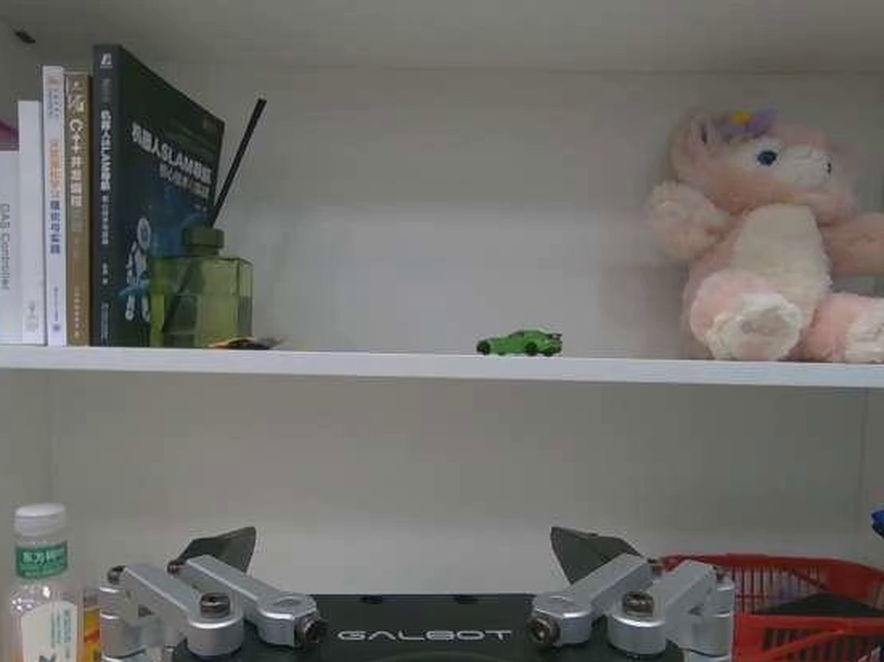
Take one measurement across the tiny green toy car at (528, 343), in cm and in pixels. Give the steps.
True span ≈ 7.7 cm
Endpoints: (479, 343), (561, 343)
Span in pixels = 561 − 479 = 82 px
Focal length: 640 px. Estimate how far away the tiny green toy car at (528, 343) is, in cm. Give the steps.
Depth = focal length × true span / span in pixels = 640 × 7.7 / 82 = 60.1 cm
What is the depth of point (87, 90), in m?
0.54
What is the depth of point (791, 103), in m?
0.71
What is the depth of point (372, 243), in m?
0.73
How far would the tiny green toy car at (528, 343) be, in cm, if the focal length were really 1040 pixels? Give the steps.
Depth = focal length × true span / span in pixels = 1040 × 7.7 / 82 = 97.7 cm
